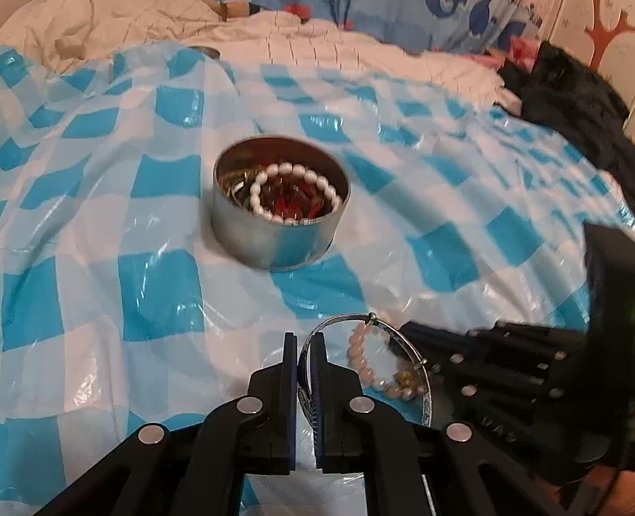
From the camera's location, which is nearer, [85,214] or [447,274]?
[85,214]

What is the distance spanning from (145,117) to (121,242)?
13.4cm

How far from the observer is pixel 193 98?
11.46 inches

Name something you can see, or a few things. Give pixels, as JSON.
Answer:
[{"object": "white bead bracelet", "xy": [291, 193]}]

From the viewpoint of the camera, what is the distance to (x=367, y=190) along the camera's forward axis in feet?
0.953

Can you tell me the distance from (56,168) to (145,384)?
0.197m

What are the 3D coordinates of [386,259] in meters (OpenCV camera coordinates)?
(0.052, 0.001, 0.236)

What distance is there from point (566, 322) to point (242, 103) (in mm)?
391

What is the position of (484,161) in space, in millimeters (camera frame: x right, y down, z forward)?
(211, -121, 347)

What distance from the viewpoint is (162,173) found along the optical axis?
0.228m

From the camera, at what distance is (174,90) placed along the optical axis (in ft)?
0.914

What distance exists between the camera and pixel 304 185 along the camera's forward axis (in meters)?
0.237

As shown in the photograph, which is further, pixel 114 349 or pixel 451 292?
pixel 451 292

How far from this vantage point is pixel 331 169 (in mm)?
241

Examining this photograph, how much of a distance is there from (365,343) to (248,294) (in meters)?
0.079

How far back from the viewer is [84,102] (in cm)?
28.0

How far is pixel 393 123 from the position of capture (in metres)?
0.438
